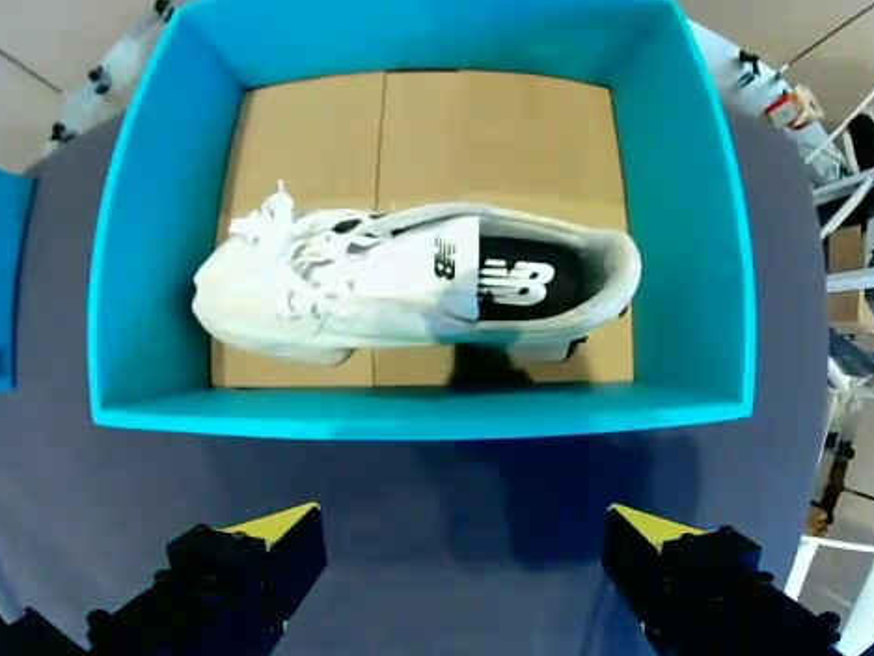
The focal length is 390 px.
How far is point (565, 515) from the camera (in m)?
0.312
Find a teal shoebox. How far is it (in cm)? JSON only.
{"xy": [660, 86], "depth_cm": 21.2}
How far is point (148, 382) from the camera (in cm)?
19.7
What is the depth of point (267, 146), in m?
0.273
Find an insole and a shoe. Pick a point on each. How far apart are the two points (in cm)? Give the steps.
Insole: at (528, 282), depth ≈ 24.9 cm
Shoe: at (314, 287), depth ≈ 19.8 cm
Gap in the image plane ≈ 12.3 cm
Depth gap = 24.9 - 19.8 = 5.1 cm
Distance = sqrt(gap in the image plane^2 + depth gap^2) = sqrt(12.3^2 + 5.1^2) = 13.3 cm
